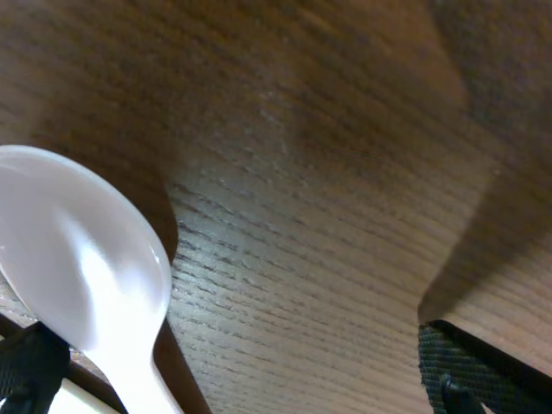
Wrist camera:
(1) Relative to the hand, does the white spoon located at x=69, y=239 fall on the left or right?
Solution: left
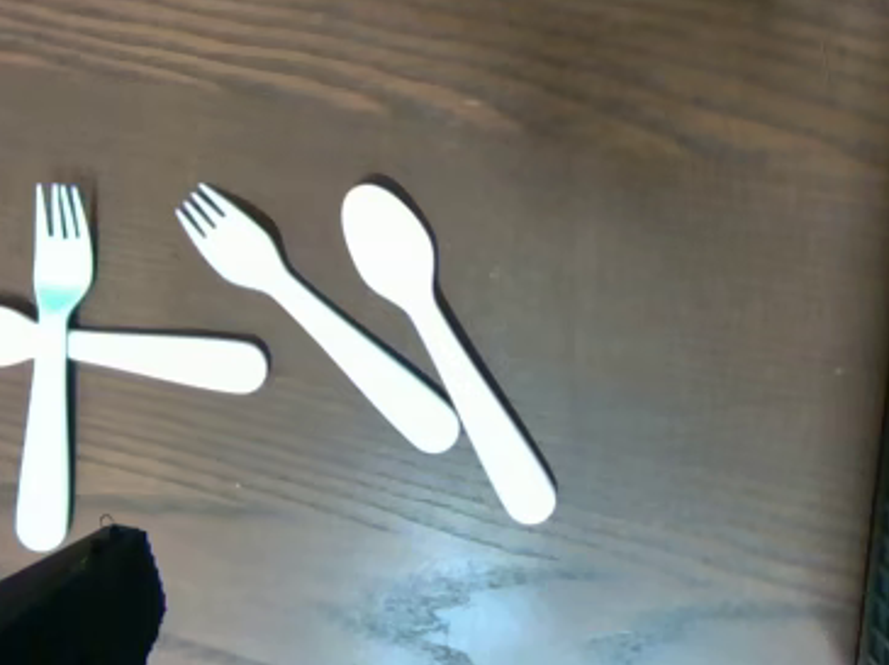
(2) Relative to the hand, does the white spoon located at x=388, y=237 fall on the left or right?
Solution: left
